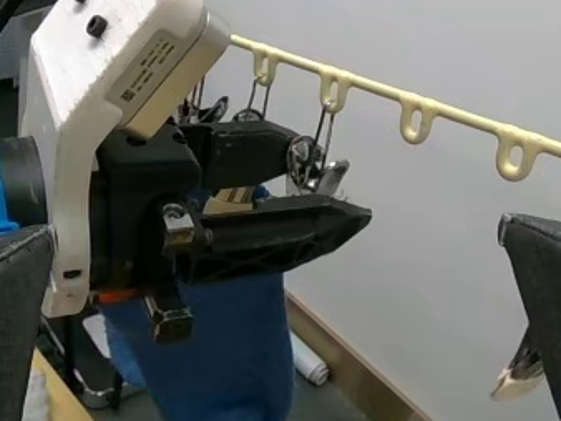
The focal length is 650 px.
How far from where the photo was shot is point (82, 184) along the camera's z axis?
16.5 centimetres

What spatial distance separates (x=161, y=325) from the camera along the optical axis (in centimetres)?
18.6

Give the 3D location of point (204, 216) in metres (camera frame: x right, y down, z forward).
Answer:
(-0.023, 0.002, 0.192)

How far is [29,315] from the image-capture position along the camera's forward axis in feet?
0.31

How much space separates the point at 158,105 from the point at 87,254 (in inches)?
1.89

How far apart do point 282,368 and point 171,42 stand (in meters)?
0.21

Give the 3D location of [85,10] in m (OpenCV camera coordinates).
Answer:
(-0.050, -0.051, 0.159)

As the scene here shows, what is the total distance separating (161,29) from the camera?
0.14 meters

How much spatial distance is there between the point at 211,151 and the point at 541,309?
14.5 cm

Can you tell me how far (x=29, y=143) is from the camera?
0.598ft

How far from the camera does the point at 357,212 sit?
9.44 inches

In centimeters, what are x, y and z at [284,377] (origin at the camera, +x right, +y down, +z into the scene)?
(0.2, 8.3, 33.1)

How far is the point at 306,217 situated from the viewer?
0.727 feet

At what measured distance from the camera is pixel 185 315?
0.616ft

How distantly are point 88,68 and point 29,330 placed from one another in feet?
0.26

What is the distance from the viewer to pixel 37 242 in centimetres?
9.8
